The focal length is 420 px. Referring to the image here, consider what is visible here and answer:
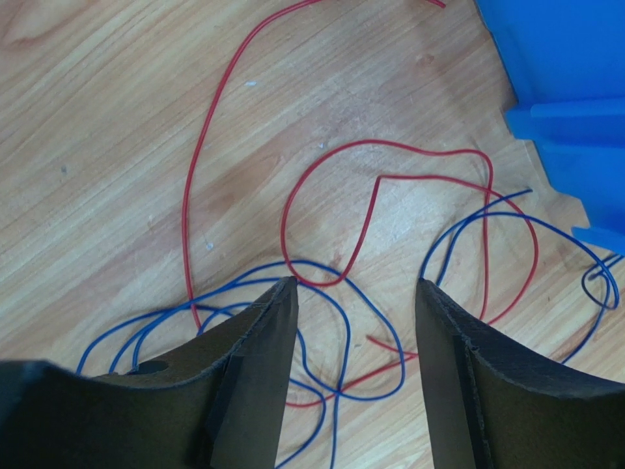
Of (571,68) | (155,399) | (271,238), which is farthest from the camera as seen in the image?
(271,238)

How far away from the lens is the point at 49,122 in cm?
17.8

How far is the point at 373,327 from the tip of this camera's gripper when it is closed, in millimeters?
84

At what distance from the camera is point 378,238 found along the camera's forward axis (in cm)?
21.3

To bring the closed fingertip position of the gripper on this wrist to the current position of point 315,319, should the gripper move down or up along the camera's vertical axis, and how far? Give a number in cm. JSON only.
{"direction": "down", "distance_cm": 2.3}

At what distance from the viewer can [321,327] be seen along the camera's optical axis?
219 mm

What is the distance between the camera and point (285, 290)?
0.434 feet

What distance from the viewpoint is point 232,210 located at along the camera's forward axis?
198mm

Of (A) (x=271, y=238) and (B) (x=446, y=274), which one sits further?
(B) (x=446, y=274)

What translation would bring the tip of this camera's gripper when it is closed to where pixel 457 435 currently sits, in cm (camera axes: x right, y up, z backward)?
(1.4, -2.1, 6.4)

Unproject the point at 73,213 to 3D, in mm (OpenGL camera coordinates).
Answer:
(-99, 8, -187)

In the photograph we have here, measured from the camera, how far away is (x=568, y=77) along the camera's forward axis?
0.531 ft

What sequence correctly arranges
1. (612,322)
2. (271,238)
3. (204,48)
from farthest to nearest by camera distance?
(612,322), (271,238), (204,48)

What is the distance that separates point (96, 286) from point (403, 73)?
169 mm

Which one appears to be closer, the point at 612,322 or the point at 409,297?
the point at 409,297

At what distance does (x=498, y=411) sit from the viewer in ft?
0.197

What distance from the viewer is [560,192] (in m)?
0.219

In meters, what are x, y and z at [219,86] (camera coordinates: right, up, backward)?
(-0.039, 0.062, -0.183)

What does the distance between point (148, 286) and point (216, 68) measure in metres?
0.101

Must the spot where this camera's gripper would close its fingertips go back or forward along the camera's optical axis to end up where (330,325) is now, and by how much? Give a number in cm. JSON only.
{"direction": "forward", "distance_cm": 7.2}

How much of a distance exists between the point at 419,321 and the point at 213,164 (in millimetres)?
113

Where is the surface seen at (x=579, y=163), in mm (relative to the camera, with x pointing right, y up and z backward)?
(124, 33, -183)

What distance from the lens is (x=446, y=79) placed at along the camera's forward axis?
0.656ft

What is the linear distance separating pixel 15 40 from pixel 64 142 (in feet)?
0.126

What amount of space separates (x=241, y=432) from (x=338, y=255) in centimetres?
13.6

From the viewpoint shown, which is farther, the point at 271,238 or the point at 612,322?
the point at 612,322

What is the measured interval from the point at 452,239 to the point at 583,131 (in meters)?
0.083
